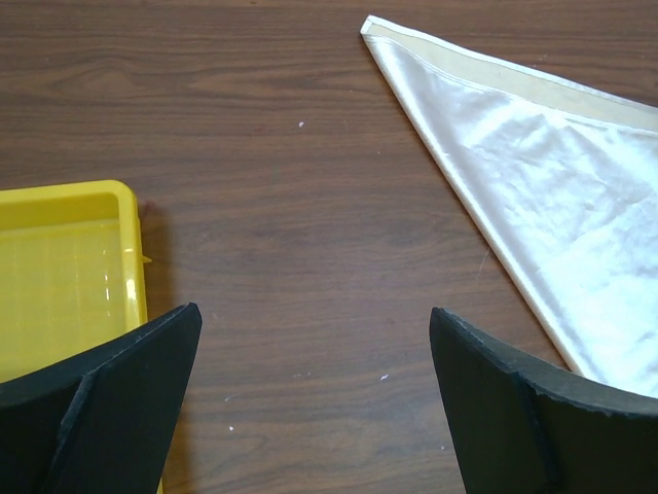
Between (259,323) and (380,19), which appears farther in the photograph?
(380,19)

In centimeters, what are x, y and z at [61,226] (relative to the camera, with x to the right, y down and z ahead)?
(-25.8, -2.2, 37.2)

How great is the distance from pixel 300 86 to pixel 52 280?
0.310 metres

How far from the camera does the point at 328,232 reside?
16.11 inches

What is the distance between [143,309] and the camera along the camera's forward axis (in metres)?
0.326

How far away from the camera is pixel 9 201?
31.4 cm

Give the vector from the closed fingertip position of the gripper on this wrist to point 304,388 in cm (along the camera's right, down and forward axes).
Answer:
(-2.1, 10.6, 23.1)

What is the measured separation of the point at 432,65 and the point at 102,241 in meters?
0.399

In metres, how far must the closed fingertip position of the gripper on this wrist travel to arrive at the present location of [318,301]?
0.249

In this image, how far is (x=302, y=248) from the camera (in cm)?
40.3

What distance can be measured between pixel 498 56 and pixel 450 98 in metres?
0.088

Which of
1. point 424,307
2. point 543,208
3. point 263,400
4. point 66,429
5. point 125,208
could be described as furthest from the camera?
point 543,208

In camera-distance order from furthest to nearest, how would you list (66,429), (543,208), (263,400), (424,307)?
(543,208) > (424,307) > (263,400) > (66,429)

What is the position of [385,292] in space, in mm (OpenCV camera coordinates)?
(50, 43, 406)

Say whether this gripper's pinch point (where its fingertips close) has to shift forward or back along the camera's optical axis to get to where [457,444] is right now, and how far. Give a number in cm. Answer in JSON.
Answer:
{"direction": "back", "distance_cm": 3.0}

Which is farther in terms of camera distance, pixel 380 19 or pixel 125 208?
pixel 380 19

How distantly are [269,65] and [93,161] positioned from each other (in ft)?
0.677

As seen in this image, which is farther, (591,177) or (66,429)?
(591,177)

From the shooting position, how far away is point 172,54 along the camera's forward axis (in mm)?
421

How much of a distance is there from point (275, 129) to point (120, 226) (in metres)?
0.183

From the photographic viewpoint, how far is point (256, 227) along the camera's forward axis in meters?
0.400

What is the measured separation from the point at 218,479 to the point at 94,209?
0.872ft

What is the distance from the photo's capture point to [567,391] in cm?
7.6

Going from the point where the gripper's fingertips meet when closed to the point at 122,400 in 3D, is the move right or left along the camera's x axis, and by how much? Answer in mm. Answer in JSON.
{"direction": "left", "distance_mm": 42}

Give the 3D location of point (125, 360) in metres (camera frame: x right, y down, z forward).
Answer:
(-0.050, 0.026, 0.095)

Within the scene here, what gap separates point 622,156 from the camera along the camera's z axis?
18.54 inches

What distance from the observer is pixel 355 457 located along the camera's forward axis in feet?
1.229
